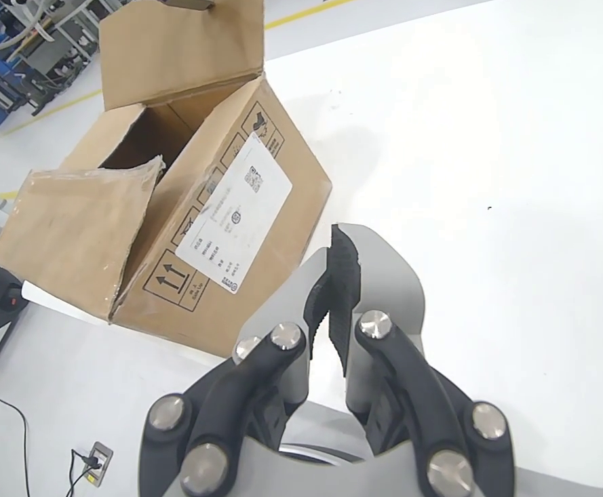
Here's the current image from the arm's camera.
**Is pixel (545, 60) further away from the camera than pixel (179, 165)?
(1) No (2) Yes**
(2)

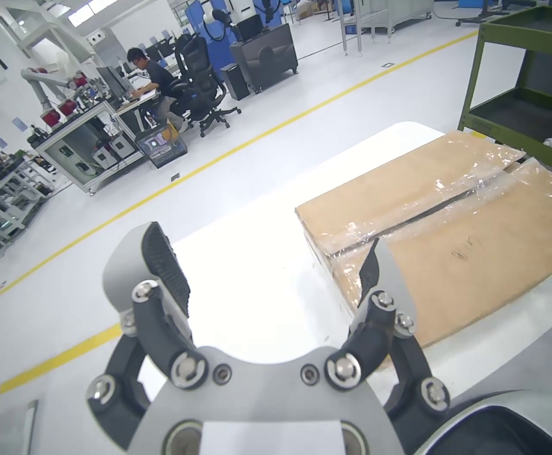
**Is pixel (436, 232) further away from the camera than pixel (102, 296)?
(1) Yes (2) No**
(2)

